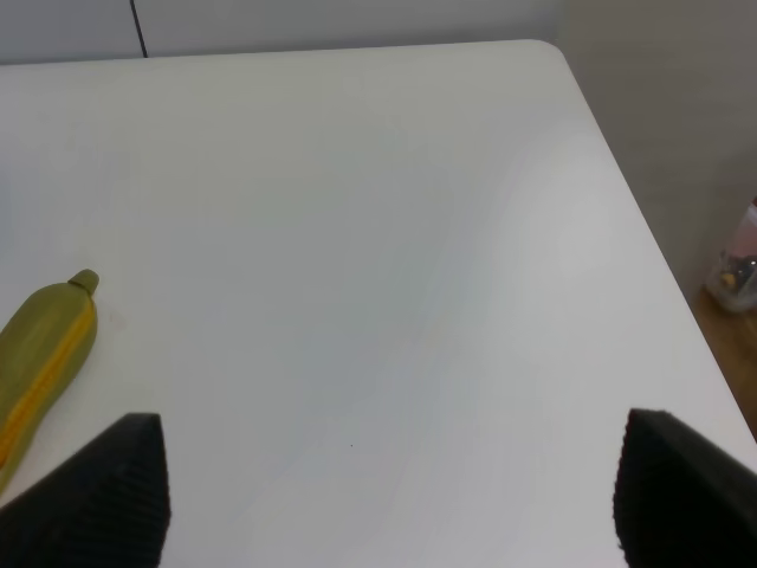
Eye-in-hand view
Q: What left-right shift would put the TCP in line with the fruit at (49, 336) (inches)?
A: The side offset from the fingertips to the fruit at (49, 336) works out to 8 inches to the left.
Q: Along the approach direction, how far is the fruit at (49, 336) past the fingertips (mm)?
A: The fingertips would draw even with the fruit at (49, 336) after a forward move of 295 millimeters.
